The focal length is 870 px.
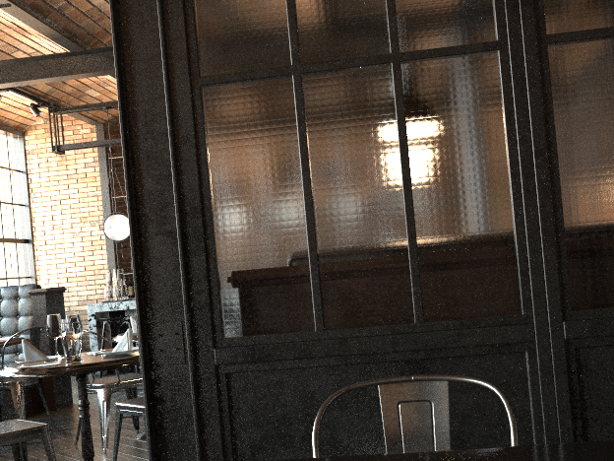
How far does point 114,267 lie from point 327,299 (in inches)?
410

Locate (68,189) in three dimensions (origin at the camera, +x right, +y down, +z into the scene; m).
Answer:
(-3.54, -0.61, 12.89)

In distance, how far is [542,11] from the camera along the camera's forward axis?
8.79 ft

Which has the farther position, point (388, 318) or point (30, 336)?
point (30, 336)

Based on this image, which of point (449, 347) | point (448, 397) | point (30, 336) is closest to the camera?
point (448, 397)

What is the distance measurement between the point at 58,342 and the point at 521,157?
6.52m

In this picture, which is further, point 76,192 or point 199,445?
point 76,192

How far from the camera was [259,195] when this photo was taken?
9.10 feet

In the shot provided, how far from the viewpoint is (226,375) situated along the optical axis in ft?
9.08

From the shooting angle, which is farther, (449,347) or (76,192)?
(76,192)

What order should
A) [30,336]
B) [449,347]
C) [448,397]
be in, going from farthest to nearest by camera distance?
[30,336] → [449,347] → [448,397]

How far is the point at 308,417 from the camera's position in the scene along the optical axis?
2.73 meters

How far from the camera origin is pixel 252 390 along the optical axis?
2757mm

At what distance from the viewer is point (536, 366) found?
8.69 ft

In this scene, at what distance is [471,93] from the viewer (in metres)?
2.71

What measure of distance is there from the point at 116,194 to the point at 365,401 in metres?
10.9

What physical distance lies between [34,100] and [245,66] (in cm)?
856

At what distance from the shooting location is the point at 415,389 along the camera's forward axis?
84.5 inches

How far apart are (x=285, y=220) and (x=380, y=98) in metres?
0.48

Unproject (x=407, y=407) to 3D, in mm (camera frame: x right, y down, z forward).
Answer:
(248, 436, 2145)

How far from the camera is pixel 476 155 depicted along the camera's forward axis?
2703mm

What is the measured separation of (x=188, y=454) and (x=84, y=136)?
10714mm

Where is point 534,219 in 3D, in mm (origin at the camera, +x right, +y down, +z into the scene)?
(686, -33, 2652)
